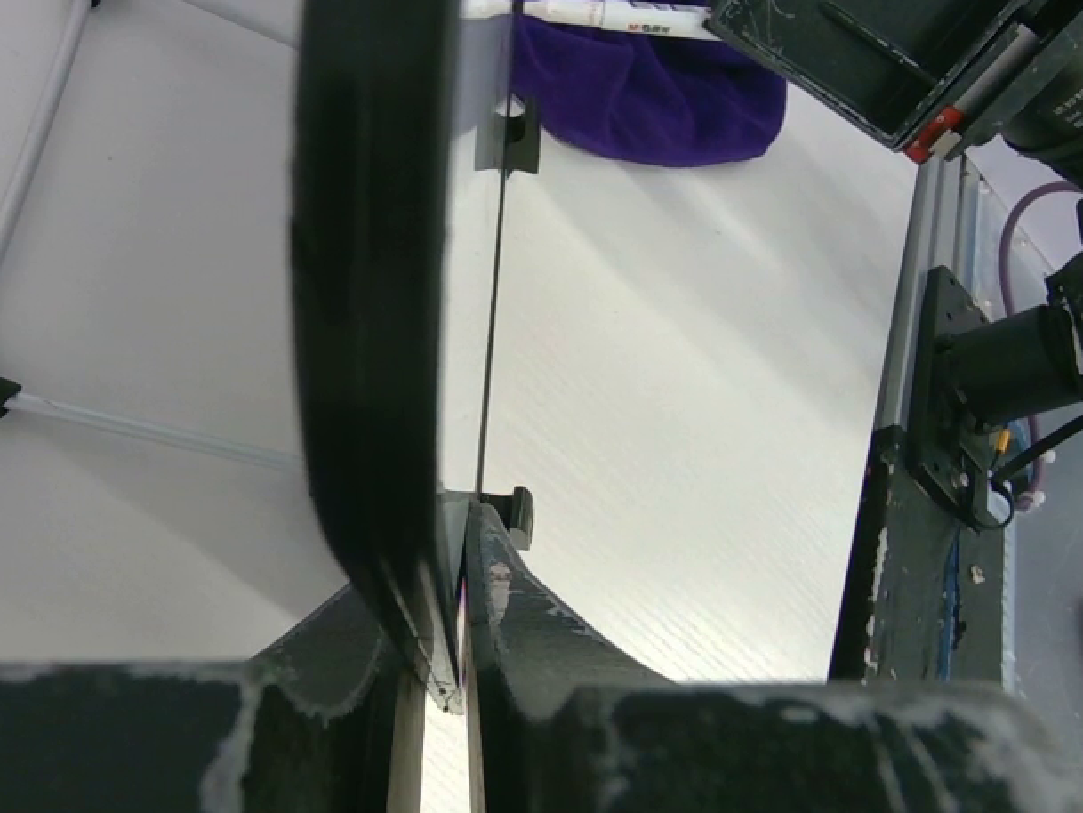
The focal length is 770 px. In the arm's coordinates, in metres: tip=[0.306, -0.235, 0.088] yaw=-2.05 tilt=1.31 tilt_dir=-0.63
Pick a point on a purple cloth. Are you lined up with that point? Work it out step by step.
Purple cloth: at (653, 100)
Where the gripper would land, going straight down: (293, 590)
Error right in the image ≈ 0.165 m
Error up in the image ≈ 0.257 m
Image right, in the arm's axes = (cos(yaw), sin(yaw)) = (cos(-2.05), sin(-2.05)) = (-0.461, -0.887)
Image up, in the arm's axes = (-sin(yaw), cos(yaw)) = (0.887, -0.461)
Move = error right × image right + error up × image up = 0.165 × (-0.461, -0.887) + 0.257 × (0.887, -0.461) = (0.152, -0.265) m
Target = tip + move = (0.306, -0.235) + (0.152, -0.265) = (0.458, -0.500) m
Length of the move = √(0.152² + (-0.265)²) = 0.305 m
Lined up (within 0.02 m)? 0.305 ≥ 0.02, so no
